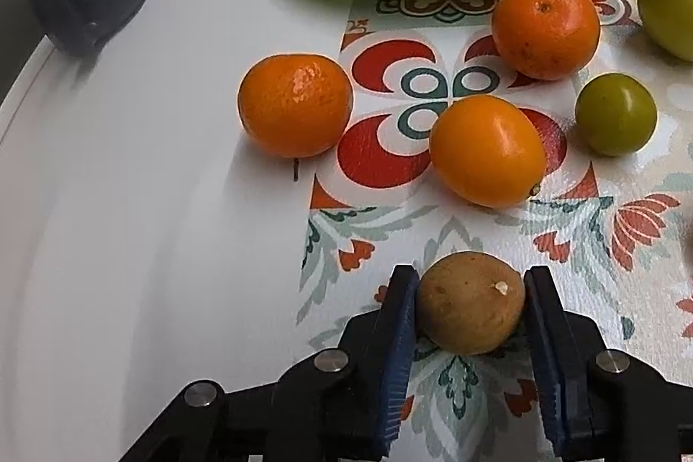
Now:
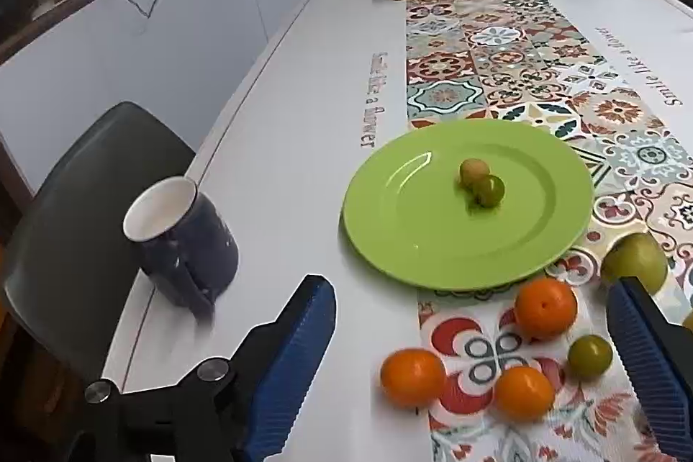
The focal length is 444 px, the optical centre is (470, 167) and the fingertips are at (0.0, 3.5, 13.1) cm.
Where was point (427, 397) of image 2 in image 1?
[313, 143]
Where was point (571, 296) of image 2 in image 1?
[590, 12]
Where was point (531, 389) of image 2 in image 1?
[501, 137]
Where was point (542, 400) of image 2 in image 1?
[520, 165]
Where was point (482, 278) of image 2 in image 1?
out of view
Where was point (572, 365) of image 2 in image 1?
[581, 126]
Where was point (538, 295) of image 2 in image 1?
out of view
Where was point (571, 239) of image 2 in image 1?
out of view
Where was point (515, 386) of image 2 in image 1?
[471, 124]
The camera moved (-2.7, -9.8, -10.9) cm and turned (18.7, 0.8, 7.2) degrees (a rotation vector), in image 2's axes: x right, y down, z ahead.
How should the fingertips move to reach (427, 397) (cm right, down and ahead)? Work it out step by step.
Same point in image 1: (313, 143)
Lens distortion: large, but it mostly cancels out here
With the camera's turn undone = (313, 143) rotated by (-18.7, -0.8, -7.2) degrees = (306, 313)
Shift in x = 306 - 427 = -121 px
Pixels from centre = 306 - 470 = -164 px
Depth = (focal length × move right - pixels from centre × move ahead) / shift = (444 × (-2.7) - (-164) × (-10.9)) / (-121) = (-1198.8 - 1787.6) / (-121) = -2986.4 / (-121) = 24.7 cm
Right of the camera ≈ -2.7 cm
Down from the camera ≈ 14.3 cm
From the fingertips = (right, down, depth) - fingertips = (-2.7, 14.3, 24.7) - (0.0, 3.5, 13.1) = (-2.7, 10.8, 11.6) cm
Would closing now pinch that exact spot? no
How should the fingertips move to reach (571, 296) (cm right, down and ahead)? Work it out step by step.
Same point in image 1: (590, 12)
Lens distortion: too large to triangulate
Depth by eye ≈ 28.0 cm
Right of the camera ≈ 6.7 cm
Down from the camera ≈ 8.6 cm
From the fingertips = (right, down, depth) - fingertips = (6.7, 8.6, 28.0) - (0.0, 3.5, 13.1) = (6.7, 5.1, 14.9) cm
Would closing now pinch that exact spot? no
